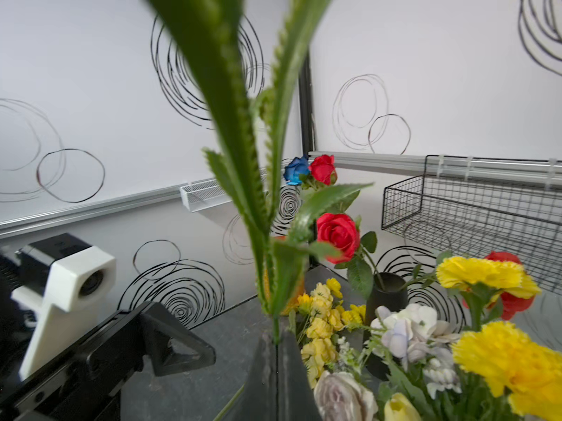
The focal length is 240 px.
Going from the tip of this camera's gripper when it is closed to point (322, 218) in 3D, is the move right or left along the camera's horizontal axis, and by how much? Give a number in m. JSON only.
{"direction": "right", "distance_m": 0.055}

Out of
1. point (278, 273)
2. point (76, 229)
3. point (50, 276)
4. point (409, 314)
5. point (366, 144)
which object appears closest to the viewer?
point (278, 273)

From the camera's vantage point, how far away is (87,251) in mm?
158

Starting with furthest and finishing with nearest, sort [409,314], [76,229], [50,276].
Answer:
[76,229], [409,314], [50,276]

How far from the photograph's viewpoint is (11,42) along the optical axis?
44.4cm

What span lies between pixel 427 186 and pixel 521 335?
43.9 centimetres

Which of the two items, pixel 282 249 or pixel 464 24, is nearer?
pixel 282 249

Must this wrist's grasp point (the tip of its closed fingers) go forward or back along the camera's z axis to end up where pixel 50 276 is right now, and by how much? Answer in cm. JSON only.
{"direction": "forward", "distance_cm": 4.4}

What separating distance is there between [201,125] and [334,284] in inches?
23.47

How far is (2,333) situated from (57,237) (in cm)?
9.8

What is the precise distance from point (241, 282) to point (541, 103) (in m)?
0.840

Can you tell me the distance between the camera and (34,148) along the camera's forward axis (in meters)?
0.492

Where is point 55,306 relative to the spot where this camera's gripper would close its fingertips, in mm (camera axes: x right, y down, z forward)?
(-142, 7, 51)

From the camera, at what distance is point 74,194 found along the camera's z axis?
545 millimetres

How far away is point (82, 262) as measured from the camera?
148mm

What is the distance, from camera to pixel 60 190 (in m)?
0.530

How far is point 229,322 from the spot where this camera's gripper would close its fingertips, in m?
0.697

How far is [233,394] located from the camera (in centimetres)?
52.4

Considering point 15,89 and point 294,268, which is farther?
point 15,89

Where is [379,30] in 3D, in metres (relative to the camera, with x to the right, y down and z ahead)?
(0.243, -0.416, 0.585)

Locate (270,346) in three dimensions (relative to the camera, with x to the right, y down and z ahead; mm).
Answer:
(-4, 44, 83)

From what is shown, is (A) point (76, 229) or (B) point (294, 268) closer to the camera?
(B) point (294, 268)

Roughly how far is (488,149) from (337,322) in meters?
0.482

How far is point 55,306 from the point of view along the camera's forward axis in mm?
146

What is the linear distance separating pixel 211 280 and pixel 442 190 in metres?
0.698

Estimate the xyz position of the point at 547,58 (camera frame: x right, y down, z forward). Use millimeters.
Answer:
(423, -225, 381)

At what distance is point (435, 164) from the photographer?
20.33 inches
